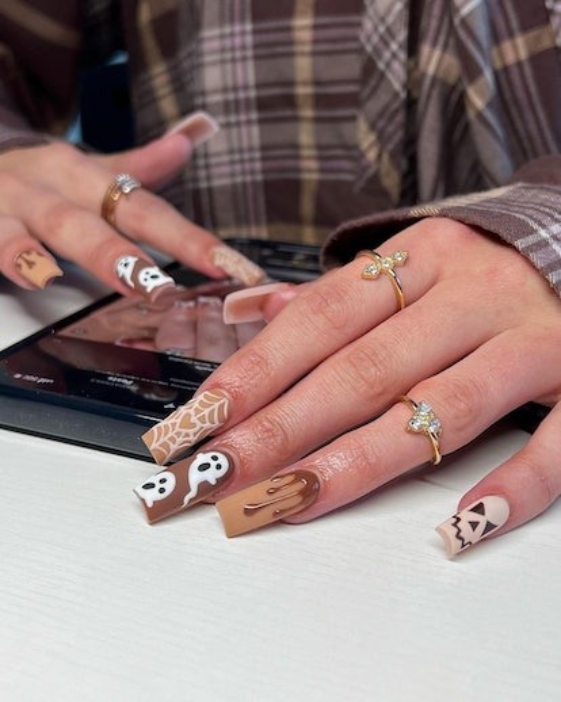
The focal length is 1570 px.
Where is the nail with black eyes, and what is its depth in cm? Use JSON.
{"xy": [184, 484], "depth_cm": 34.9}
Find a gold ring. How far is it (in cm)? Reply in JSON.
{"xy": [424, 424], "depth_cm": 36.2}
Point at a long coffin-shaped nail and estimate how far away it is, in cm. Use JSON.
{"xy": [267, 502], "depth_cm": 34.4}
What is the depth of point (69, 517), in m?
0.35
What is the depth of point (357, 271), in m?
0.40
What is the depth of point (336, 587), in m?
0.33
